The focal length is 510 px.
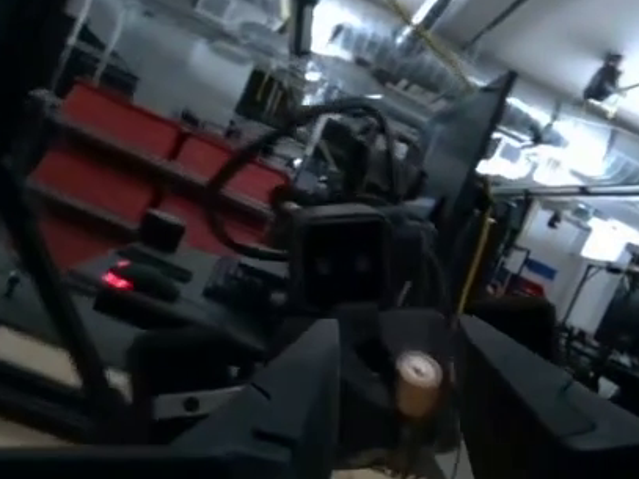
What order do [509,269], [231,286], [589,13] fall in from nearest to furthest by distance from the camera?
[231,286]
[589,13]
[509,269]

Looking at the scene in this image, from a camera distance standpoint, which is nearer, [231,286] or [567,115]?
[231,286]

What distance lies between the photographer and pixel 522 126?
15.017ft

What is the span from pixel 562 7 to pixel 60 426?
3881mm

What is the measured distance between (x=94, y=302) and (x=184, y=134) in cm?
172.5

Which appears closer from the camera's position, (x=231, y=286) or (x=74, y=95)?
(x=231, y=286)

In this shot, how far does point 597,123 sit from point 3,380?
189.75 inches

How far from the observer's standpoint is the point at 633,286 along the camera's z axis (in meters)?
4.68

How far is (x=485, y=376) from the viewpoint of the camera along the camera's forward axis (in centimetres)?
7.9

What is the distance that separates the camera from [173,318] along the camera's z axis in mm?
823

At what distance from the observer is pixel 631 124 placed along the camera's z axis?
167.84 inches

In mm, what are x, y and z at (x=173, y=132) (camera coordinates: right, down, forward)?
(-678, -496, 2411)

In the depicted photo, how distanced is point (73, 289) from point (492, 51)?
4.25 meters

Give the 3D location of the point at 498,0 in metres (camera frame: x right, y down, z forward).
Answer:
(1.286, -1.711, 3.631)

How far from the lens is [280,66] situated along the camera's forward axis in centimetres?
421.0

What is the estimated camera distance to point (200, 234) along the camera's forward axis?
244.8cm

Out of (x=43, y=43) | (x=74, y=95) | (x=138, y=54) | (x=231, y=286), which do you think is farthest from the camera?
(x=138, y=54)

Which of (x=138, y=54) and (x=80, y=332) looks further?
(x=138, y=54)

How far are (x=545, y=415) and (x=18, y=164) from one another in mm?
547

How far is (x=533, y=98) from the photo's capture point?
14.333ft

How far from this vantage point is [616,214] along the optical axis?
482.3 centimetres

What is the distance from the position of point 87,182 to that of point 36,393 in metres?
2.04

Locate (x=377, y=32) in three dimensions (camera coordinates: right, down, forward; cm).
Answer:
(47.6, -168.5, 416.6)
